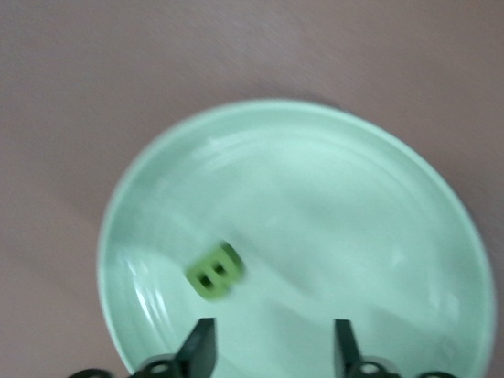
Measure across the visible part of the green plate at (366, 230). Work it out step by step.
Physical size ≈ 19.5 cm
Opposite edges: (102, 309), (470, 219)
Size in pixels = √((470 - 102)² + (309 - 219)²) = 379 px
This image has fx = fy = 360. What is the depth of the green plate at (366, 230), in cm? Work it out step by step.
Distance = focal length × physical size / size in pixels = 360 × 19.5 / 379 = 18.5 cm
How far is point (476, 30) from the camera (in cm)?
15.5
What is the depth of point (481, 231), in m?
0.173
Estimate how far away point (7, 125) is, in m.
0.214
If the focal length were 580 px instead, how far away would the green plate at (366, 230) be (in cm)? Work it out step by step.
Distance = focal length × physical size / size in pixels = 580 × 19.5 / 379 = 29.8 cm
